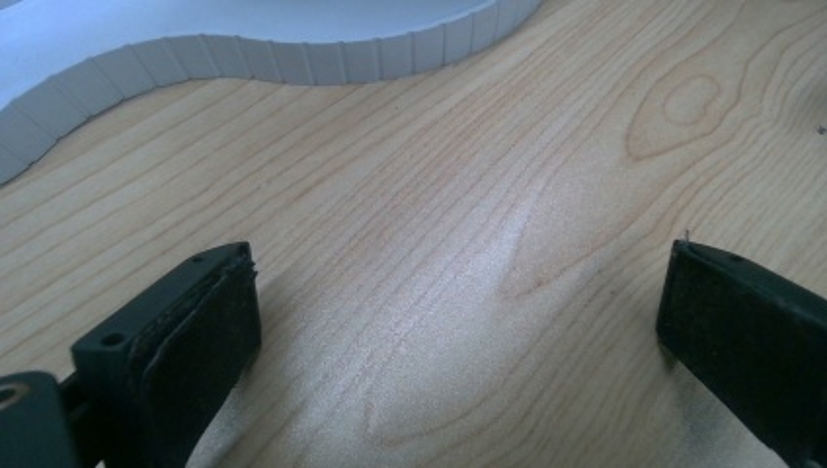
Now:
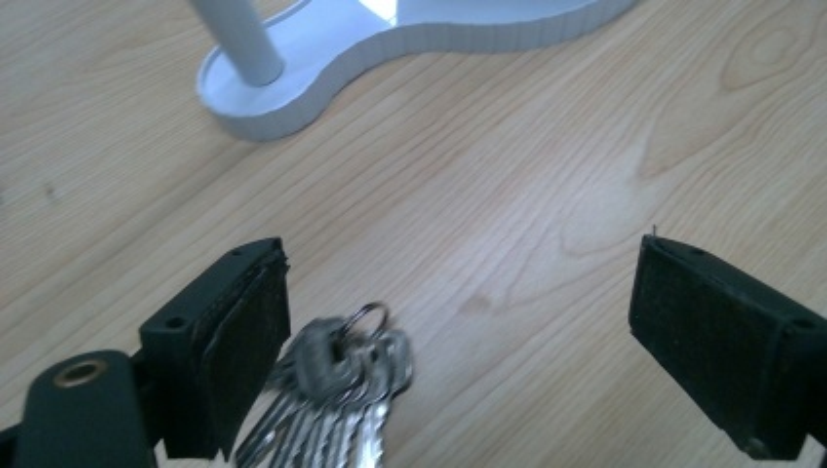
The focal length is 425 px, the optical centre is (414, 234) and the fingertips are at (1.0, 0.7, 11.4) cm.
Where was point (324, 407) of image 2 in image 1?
out of view
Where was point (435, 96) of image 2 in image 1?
[217, 147]
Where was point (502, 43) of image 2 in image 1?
[325, 72]
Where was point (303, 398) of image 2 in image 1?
out of view
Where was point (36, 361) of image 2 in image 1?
out of view
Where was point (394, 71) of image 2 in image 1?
[168, 103]
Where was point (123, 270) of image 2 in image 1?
out of view
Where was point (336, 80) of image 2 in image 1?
[61, 115]
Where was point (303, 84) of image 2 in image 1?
out of view
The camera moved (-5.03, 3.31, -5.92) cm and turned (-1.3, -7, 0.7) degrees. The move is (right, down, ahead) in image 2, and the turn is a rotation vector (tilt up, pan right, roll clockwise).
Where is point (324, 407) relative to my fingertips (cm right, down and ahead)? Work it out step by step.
Match in image 1: out of view, so can't triangulate
Depth ≈ 13.3 cm
Right of the camera = (x − centre x) × depth ÷ focal length = (324 − 414) × 13.3 ÷ 425 = -2.8 cm
Down from the camera = (y − centre y) × depth ÷ focal length = (407 − 234) × 13.3 ÷ 425 = 5.4 cm
From the fingertips = (right, down, depth) − fingertips = (-2.8, 5.4, 13.3) − (1.0, 0.7, 11.4) = (-3.8, 4.7, 1.9) cm
Between the fingers? no
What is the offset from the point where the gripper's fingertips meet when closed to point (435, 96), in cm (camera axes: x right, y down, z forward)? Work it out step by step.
Match in image 1: (217, 147)
Lens distortion: small
With the camera's turn undone = (217, 147) rotated by (1.3, 7, -0.7) degrees = (275, 143)
Shift in x = 275 − 435 = -160 px
Pixels from centre = 275 − 414 = -139 px
Depth = (focal length × move right − pixels from centre × move ahead) ÷ shift = (425 × (-5.03) − (-139) × (-5.92)) ÷ (-160) = (-2137.75 − 822.88) ÷ (-160) = -2960.63 ÷ (-160) = 18.5 cm
Right of the camera = (x − centre x) × depth ÷ focal length = (435 − 414) × 18.5 ÷ 425 = 0.9 cm
Down from the camera = (y − centre y) × depth ÷ focal length = (96 − 234) × 18.5 ÷ 425 = -6.0 cm
From the fingertips = (right, down, depth) − fingertips = (0.9, -6.0, 18.5) − (1.0, 0.7, 11.4) = (-0.1, -6.7, 7.1) cm
Between the fingers? no
